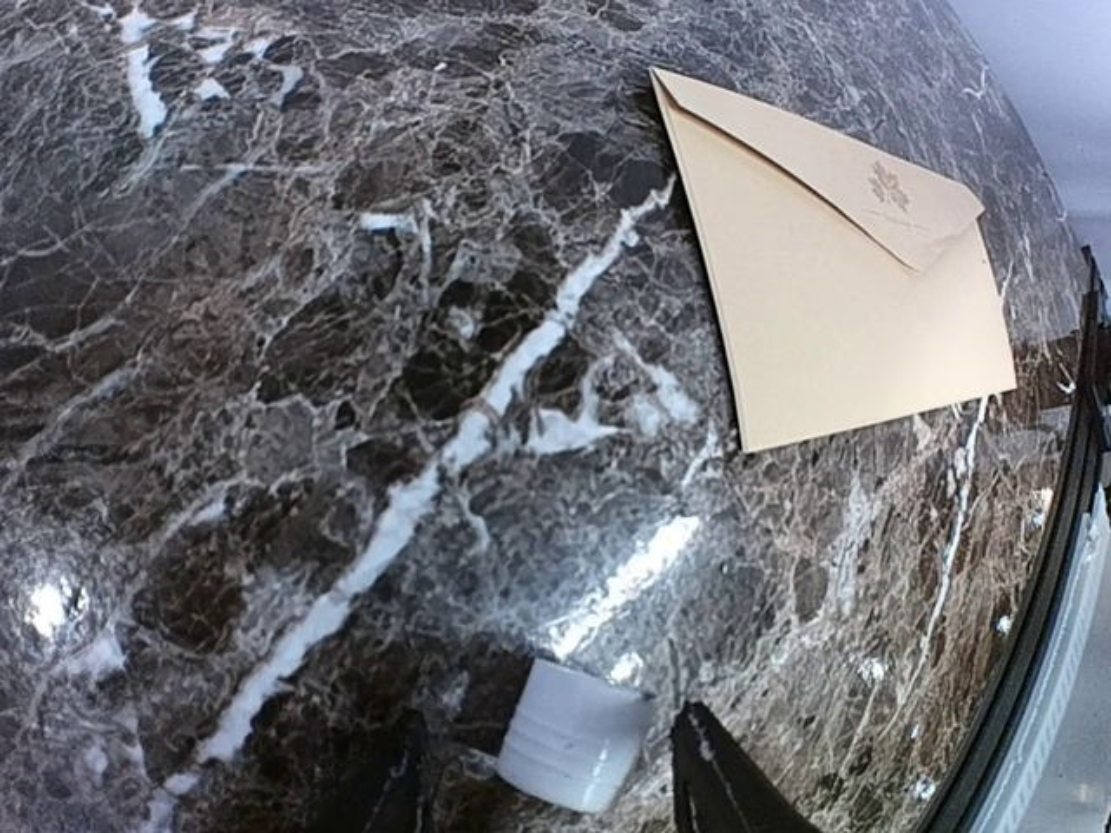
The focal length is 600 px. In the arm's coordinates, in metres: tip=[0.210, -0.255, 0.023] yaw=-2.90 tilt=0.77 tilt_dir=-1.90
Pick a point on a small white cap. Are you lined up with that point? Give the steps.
Small white cap: pixel (552, 767)
Spot straight below the gripper: (548, 730)
Offset right in the picture: about -0.003 m
Offset up in the picture: about -0.004 m
Picture right, in the arm's axes = (cos(yaw), sin(yaw)) = (cos(-2.90), sin(-2.90)) = (-0.971, -0.239)
Picture up, in the arm's axes = (-sin(yaw), cos(yaw)) = (0.239, -0.971)
Move = offset right * picture right + offset up * picture up = -0.003 * (-0.971, -0.239) + (-0.004) * (0.239, -0.971) = (0.002, 0.005) m
New position = tip + move = (0.210, -0.255) + (0.002, 0.005) = (0.212, -0.250) m
Distance to move = sqrt(0.002^2 + 0.005^2) = 0.005 m
Lined up (within 0.02 m)? 0.005 < 0.02, so yes
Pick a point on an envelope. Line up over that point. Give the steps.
Envelope: pixel (858, 302)
Spot straight below the gripper: (548, 730)
Offset right in the picture: about 0.115 m
Offset up in the picture: about 0.103 m
Picture right, in the arm's axes = (cos(yaw), sin(yaw)) = (cos(-2.90), sin(-2.90)) = (-0.971, -0.239)
Picture up, in the arm's axes = (-sin(yaw), cos(yaw)) = (0.239, -0.971)
Move = offset right * picture right + offset up * picture up = 0.115 * (-0.971, -0.239) + 0.103 * (0.239, -0.971) = (-0.087, -0.127) m
New position = tip + move = (0.210, -0.255) + (-0.087, -0.127) = (0.123, -0.382) m
Distance to move = sqrt((-0.087)^2 + (-0.127)^2) = 0.154 m
Lined up to begin with (within 0.02 m)? 0.154 >= 0.02, so no
